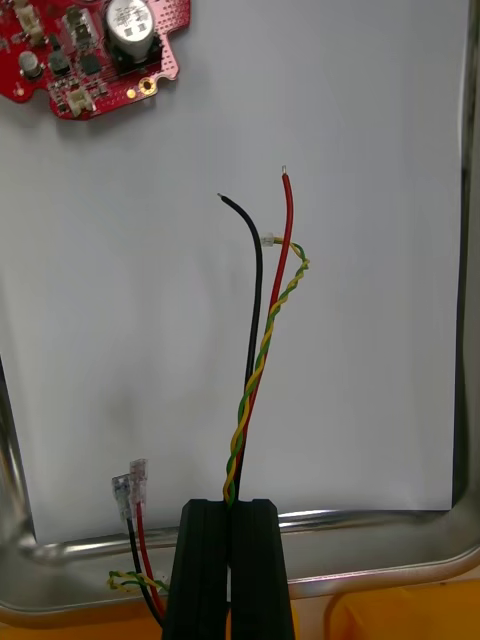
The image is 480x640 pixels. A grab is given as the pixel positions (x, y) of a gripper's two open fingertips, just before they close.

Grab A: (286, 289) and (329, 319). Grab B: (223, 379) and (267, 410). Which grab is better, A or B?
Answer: B

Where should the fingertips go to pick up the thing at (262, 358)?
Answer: [[215, 362], [289, 395]]

